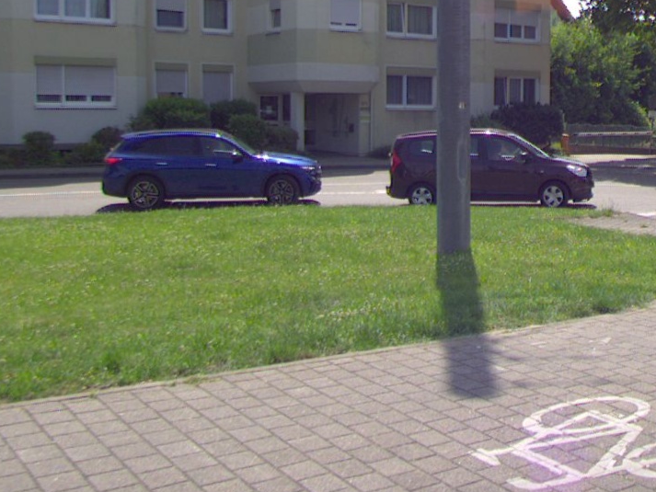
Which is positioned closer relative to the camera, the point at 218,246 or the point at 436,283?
the point at 436,283

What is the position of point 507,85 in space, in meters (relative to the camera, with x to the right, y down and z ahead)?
(7.29, -6.28, 36.41)

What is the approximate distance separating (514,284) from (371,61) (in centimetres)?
2602

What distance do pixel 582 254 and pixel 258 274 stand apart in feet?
11.3

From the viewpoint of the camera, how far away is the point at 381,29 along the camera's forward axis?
34.4 metres

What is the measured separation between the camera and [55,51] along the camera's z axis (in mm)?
31046

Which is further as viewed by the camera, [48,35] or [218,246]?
[48,35]

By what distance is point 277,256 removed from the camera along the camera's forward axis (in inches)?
409

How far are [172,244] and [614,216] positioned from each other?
7623 millimetres

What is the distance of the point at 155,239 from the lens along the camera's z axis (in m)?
12.9

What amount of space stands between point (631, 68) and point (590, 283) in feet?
227

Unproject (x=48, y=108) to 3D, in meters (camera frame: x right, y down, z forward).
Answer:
(-8.86, -4.33, 31.17)

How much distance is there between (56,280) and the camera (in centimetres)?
987

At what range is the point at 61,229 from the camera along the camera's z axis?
14.4 metres

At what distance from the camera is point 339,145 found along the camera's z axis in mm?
35790

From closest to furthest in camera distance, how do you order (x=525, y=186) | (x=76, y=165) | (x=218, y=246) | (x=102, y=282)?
(x=102, y=282) < (x=218, y=246) < (x=525, y=186) < (x=76, y=165)

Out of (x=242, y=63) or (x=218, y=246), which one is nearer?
(x=218, y=246)

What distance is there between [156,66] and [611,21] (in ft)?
53.5

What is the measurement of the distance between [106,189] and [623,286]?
14925mm

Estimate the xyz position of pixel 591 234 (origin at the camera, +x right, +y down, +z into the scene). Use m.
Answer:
(3.47, -0.12, 11.76)

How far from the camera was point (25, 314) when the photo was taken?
7832 mm

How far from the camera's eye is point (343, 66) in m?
32.3

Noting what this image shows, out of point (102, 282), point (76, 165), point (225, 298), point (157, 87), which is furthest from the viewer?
point (157, 87)
